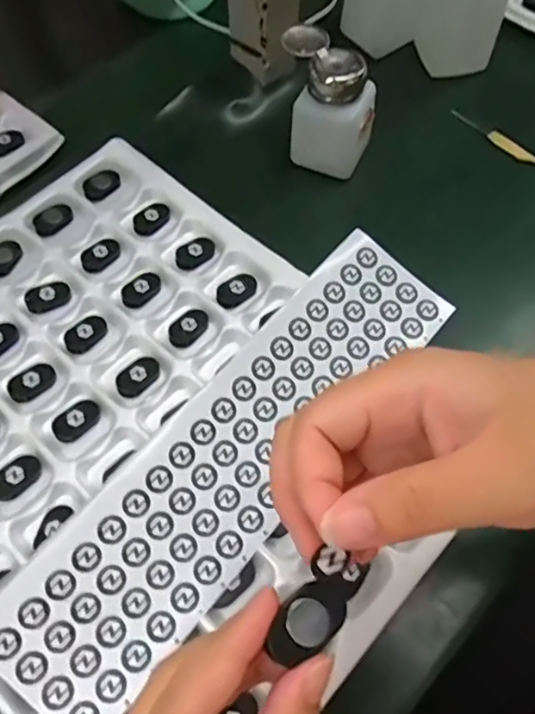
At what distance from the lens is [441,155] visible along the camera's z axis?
1.822 ft

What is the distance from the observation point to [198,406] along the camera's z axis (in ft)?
1.016

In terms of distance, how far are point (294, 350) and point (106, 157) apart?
216mm

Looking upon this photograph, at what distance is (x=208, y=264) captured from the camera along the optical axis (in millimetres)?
391

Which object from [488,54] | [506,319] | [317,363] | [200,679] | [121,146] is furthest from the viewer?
[506,319]

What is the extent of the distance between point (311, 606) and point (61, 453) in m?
0.202

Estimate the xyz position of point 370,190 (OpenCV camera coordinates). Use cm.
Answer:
(11.3, -18.2, 63.0)

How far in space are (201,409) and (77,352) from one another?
102 millimetres

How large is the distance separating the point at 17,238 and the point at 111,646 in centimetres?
27.0

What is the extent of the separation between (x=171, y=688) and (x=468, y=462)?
10.8cm

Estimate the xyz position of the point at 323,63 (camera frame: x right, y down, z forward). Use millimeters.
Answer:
(38, -200, 393)

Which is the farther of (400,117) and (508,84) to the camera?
(400,117)

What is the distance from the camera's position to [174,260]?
0.390m

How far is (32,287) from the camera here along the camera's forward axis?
376mm

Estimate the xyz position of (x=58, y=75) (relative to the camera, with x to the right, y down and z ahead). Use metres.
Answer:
(-0.205, -0.275, 0.564)

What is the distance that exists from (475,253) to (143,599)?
49.6 cm

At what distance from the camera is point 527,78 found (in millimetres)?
497

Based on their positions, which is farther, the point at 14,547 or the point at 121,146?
the point at 121,146

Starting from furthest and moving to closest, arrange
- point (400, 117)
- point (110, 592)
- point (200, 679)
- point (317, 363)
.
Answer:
point (400, 117)
point (317, 363)
point (110, 592)
point (200, 679)

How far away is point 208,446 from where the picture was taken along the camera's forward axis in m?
0.307

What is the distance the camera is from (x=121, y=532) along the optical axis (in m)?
0.286

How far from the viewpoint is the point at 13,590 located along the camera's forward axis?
268 millimetres
